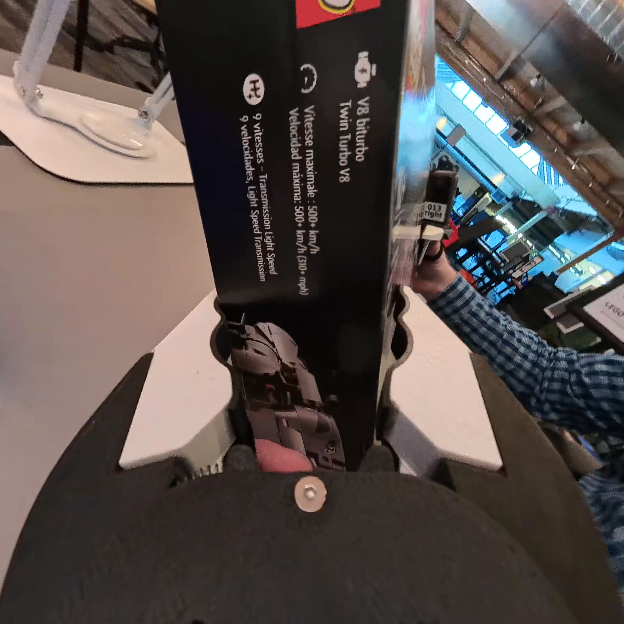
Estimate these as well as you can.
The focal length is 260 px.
between the point at (130, 396) and the point at (27, 21) which is further from camera
A) the point at (130, 396) B) the point at (27, 21)
B) the point at (27, 21)
Ranking the point at (103, 533) and the point at (183, 77) by distance from the camera, which comes out farther?
A) the point at (103, 533) B) the point at (183, 77)
B) the point at (183, 77)
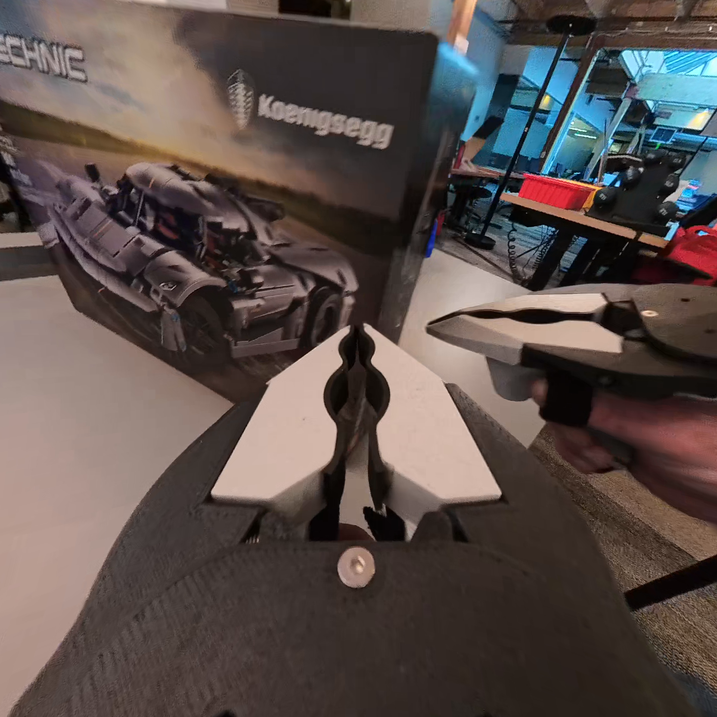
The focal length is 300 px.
between the point at (142, 36) and the point at (171, 616) which is further from camera
A) the point at (171, 616) B) the point at (142, 36)
B) the point at (142, 36)
Ranking the point at (682, 325) and the point at (227, 379) by distance from the camera, which comes out farther?
A) the point at (682, 325) B) the point at (227, 379)
B) the point at (227, 379)
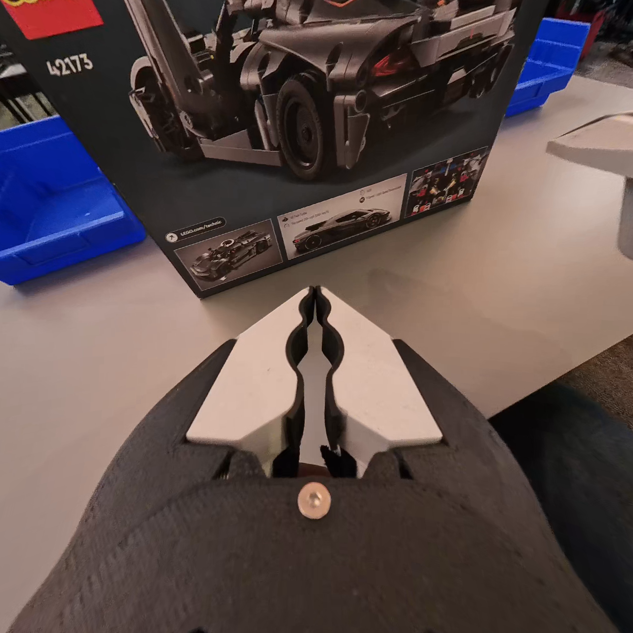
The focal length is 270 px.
between the point at (618, 206) and the point at (33, 70) which is further from camera
A) the point at (618, 206) B) the point at (33, 70)
A) the point at (618, 206)
Ranking the point at (493, 129) and the point at (358, 146) by distance from the camera, which comes out farther?
A) the point at (358, 146) B) the point at (493, 129)
B) the point at (493, 129)
